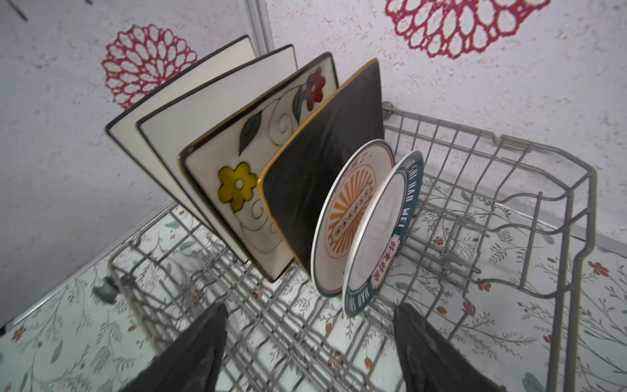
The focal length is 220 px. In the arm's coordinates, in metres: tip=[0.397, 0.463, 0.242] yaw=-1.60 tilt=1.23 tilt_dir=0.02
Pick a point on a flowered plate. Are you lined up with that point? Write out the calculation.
Flowered plate: at (259, 152)
Going straight down, the gripper lands at: (334, 376)
Offset right in the picture: about -0.059 m
Offset up in the picture: about 0.158 m
Picture right, in the arm's axes = (cos(yaw), sin(yaw)) = (cos(-1.60), sin(-1.60)) = (-0.029, -1.000)
Picture up, in the arm's axes = (-sin(yaw), cos(yaw)) = (1.000, -0.029)
Move = offset right * picture right + offset up * picture up = -0.059 * (-0.029, -1.000) + 0.158 * (1.000, -0.029) = (0.160, 0.054) m
New position = tip + move = (0.397, 0.463) + (0.160, 0.054) = (0.557, 0.517) m
Distance to move = sqrt(0.160^2 + 0.054^2) = 0.169 m
Lined up (within 0.02 m)? 0.169 >= 0.02, so no
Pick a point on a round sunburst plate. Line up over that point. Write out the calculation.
Round sunburst plate: at (350, 210)
Going straight down, the gripper lands at: (334, 376)
Offset right in the picture: about 0.033 m
Offset up in the picture: about 0.133 m
Picture right, in the arm's axes = (cos(yaw), sin(yaw)) = (cos(-1.60), sin(-1.60)) = (-0.029, -1.000)
Picture up, in the arm's axes = (-sin(yaw), cos(yaw)) = (1.000, -0.029)
Move = offset right * picture right + offset up * picture up = 0.033 * (-0.029, -1.000) + 0.133 * (1.000, -0.029) = (0.132, -0.037) m
New position = tip + move = (0.397, 0.463) + (0.132, -0.037) = (0.529, 0.426) m
Distance to move = sqrt(0.132^2 + (-0.037)^2) = 0.137 m
Lined up before moving (within 0.02 m)? 0.137 >= 0.02, so no
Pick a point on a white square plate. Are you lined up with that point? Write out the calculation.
White square plate: at (179, 102)
Going straight down, the gripper lands at: (334, 376)
Offset right in the picture: about -0.134 m
Offset up in the picture: about 0.191 m
Picture right, in the arm's axes = (cos(yaw), sin(yaw)) = (cos(-1.60), sin(-1.60)) = (-0.029, -1.000)
Picture up, in the arm's axes = (-sin(yaw), cos(yaw)) = (1.000, -0.029)
Move = offset right * picture right + offset up * picture up = -0.134 * (-0.029, -1.000) + 0.191 * (1.000, -0.029) = (0.195, 0.128) m
New position = tip + move = (0.397, 0.463) + (0.195, 0.128) = (0.592, 0.591) m
Distance to move = sqrt(0.195^2 + 0.128^2) = 0.233 m
Lined up (within 0.02 m)? 0.233 >= 0.02, so no
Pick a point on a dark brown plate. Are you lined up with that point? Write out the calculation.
Dark brown plate: at (326, 162)
Going straight down, the gripper lands at: (334, 376)
Offset right in the picture: about 0.011 m (as if seen from straight overhead; perspective puts the point's pixel left of the landing spot)
Offset up in the picture: about 0.149 m
Picture right, in the arm's axes = (cos(yaw), sin(yaw)) = (cos(-1.60), sin(-1.60)) = (-0.029, -1.000)
Picture up, in the arm's axes = (-sin(yaw), cos(yaw)) = (1.000, -0.029)
Move = offset right * picture right + offset up * picture up = 0.011 * (-0.029, -1.000) + 0.149 * (1.000, -0.029) = (0.149, -0.015) m
New position = tip + move = (0.397, 0.463) + (0.149, -0.015) = (0.546, 0.448) m
Distance to move = sqrt(0.149^2 + (-0.015)^2) = 0.150 m
Lined up (within 0.02 m)? 0.150 >= 0.02, so no
